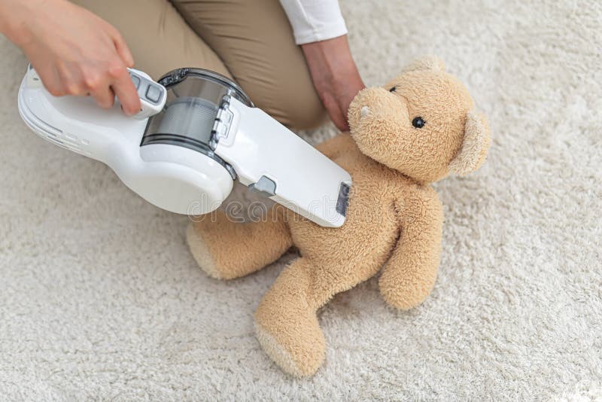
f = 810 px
Question: For this image, determine the depth of the handheld vacuum cleaner.
a. 37.6 cm
b. 59.3 cm
c. 93.5 cm
d. 23.9 cm
Answer: c.

Question: Give me the direct distance from the handheld vacuum cleaner at <193, 145> to the spot at <169, 290>.
a. 19.2 cm
b. 40.6 cm
c. 27.9 cm
Answer: c.

Question: Taking depth into account, what's the distance between the light brown teddy bear at <376, 214> and the spot at <432, 95>?
a. 16.4 cm
b. 25.7 cm
Answer: a.

Question: Could you work out the distance between the spot at <59, 305> and the spot at <156, 170>?
a. 47.8 cm
b. 112.2 cm
c. 73.3 cm
d. 31.2 cm
Answer: d.

Question: Depth reading at the spot at <59, 305>?
a. 111.9 cm
b. 58.7 cm
c. 30.8 cm
d. 16.2 cm
Answer: a.

